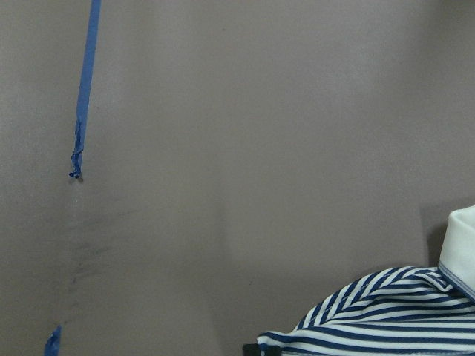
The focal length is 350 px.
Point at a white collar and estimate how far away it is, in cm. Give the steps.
Position in the image: (457, 256)
Edge pixels: (456, 210), (456, 286)
Apparent size = 286 - 210 = 76 px
Actual size ≈ 5.1 cm
Depth = focal length · actual size / apparent size = 350 · 5.1 / 76 = 23.5 cm
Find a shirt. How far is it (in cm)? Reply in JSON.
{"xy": [404, 311], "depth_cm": 22.6}
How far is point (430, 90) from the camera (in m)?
0.285
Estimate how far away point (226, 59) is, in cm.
30.4
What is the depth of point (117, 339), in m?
0.234
